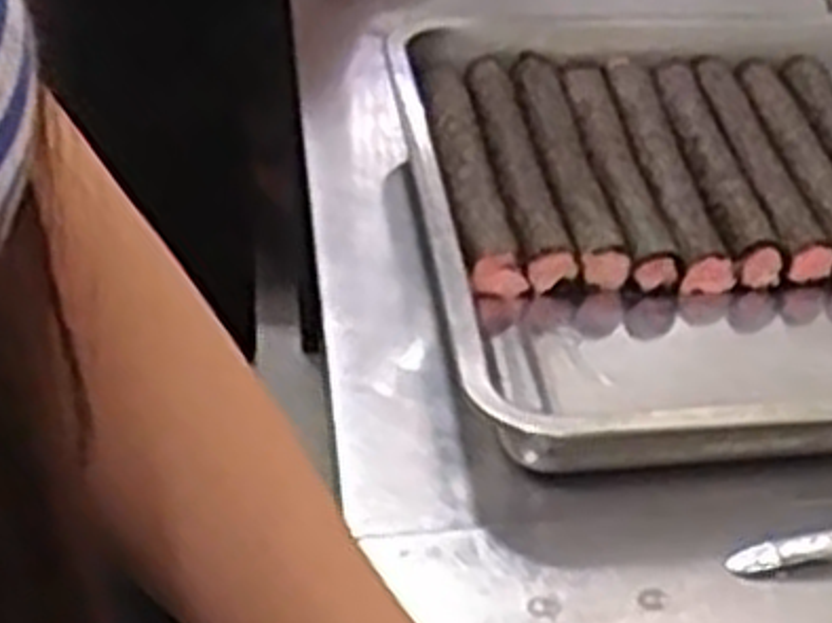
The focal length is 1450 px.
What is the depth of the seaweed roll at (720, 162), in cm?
83.1
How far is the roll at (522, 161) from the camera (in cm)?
80.6
